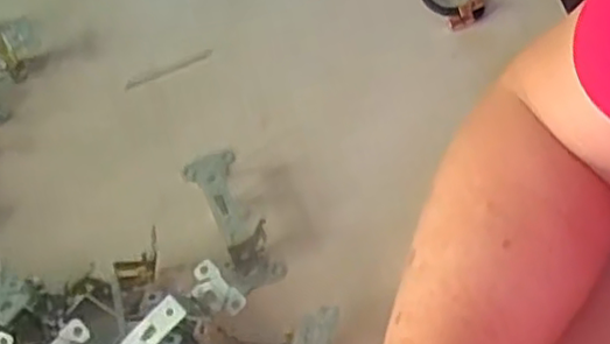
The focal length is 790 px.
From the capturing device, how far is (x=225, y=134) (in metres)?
0.524

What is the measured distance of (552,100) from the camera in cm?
37.5

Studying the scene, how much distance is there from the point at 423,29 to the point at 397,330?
27.0 centimetres

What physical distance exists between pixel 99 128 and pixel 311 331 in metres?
0.227

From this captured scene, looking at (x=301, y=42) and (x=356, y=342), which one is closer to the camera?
(x=356, y=342)

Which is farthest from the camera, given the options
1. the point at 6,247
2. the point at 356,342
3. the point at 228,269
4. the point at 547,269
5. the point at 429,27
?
the point at 429,27

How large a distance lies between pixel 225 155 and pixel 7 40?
192mm

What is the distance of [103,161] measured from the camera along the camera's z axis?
1.727 ft

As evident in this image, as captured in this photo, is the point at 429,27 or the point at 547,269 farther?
the point at 429,27

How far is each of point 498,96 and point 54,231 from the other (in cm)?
27.9

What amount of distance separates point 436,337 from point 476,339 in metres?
0.019

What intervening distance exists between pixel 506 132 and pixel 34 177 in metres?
0.304

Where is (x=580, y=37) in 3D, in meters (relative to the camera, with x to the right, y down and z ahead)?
(0.129, -0.063, 0.356)

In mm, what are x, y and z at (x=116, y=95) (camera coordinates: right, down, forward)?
(-126, -52, 566)

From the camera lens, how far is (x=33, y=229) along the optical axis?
50.4cm

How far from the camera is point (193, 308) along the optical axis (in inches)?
15.62

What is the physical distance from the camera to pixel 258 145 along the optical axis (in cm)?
52.1

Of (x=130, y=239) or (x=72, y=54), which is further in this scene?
(x=72, y=54)

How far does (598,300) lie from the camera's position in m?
0.389

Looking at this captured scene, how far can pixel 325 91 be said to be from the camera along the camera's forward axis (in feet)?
1.791

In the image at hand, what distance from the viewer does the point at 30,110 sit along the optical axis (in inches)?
22.35

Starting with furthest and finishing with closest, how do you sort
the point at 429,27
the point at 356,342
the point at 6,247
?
1. the point at 429,27
2. the point at 6,247
3. the point at 356,342

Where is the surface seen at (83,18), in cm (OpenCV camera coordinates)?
(-16.3, -11.5, 63.1)
